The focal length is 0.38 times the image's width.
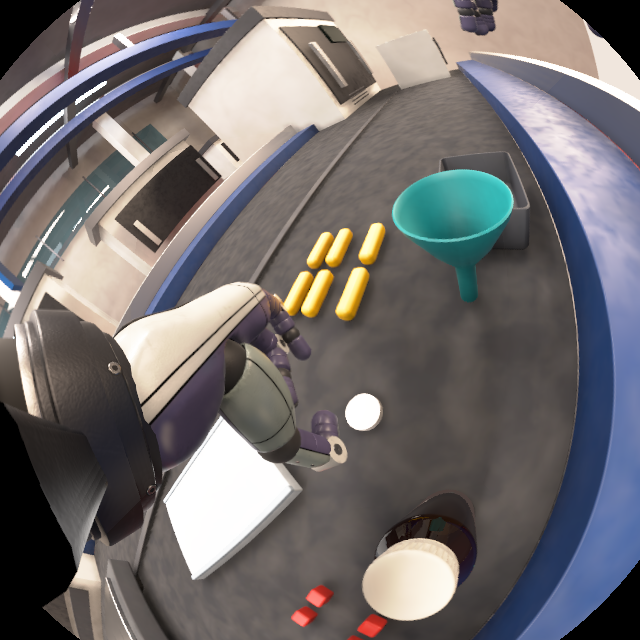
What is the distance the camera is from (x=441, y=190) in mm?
170

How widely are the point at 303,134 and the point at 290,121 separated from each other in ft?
0.85

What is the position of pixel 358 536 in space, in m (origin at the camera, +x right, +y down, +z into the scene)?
(0.034, 0.194, 0.152)

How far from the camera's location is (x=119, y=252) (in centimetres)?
210.8

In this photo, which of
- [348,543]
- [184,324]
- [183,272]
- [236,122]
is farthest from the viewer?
[236,122]

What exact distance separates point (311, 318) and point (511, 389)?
0.26 meters

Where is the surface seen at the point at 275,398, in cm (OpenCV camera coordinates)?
(-1.6, 2.9, 8.5)

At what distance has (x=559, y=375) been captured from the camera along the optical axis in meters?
0.13

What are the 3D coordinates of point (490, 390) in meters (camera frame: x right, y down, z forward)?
(0.145, 0.060, 0.164)

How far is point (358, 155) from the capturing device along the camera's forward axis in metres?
0.61

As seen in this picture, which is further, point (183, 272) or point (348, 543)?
point (183, 272)

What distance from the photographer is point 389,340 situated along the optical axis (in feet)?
0.82

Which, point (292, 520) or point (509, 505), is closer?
point (509, 505)

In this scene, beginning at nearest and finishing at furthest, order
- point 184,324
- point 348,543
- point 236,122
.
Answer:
point 184,324 < point 348,543 < point 236,122

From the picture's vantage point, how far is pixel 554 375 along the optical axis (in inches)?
5.16

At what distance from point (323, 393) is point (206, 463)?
0.676 feet

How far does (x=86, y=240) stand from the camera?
294.4 centimetres

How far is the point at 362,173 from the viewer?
513mm

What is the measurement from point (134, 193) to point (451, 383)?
9.526 ft

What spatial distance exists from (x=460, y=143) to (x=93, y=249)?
5.58 meters

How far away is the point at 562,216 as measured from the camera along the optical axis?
147 mm

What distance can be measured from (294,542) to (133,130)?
680.0 cm
